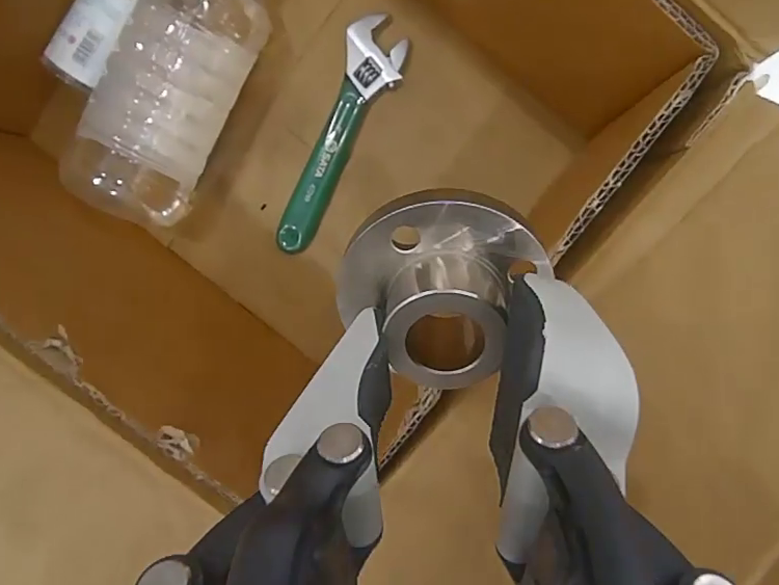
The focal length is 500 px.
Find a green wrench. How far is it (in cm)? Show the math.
Position in the image: (336, 134)
Edge pixels: (306, 249), (388, 14)
Apparent size = √((388 − 306)² + (249 − 14)²) = 249 px
True size ≈ 14.9 cm
Distance from the camera = focal length × true size / apparent size = 500 × 14.9 / 249 = 29.9 cm
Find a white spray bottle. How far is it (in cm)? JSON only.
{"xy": [103, 0], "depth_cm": 25.6}
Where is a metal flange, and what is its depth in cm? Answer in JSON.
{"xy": [431, 237], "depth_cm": 12.8}
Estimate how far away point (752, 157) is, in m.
0.141
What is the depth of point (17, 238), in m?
0.221
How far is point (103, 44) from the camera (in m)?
0.268
